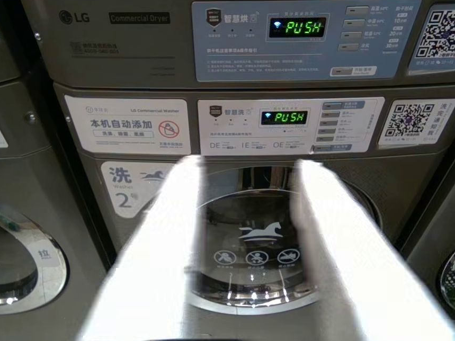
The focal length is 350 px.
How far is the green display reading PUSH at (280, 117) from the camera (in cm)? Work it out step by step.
True size ≈ 6.9 cm
Edges: (261, 118), (306, 117)
Size in pixels = sqrt((306 - 261)^2 + (118 - 117)^2) = 45 px
Distance = focal length * true size / size in pixels = 350 * 6.9 / 45 = 53.7 cm
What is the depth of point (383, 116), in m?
0.544
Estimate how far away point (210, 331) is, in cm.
106.4
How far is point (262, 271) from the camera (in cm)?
84.8
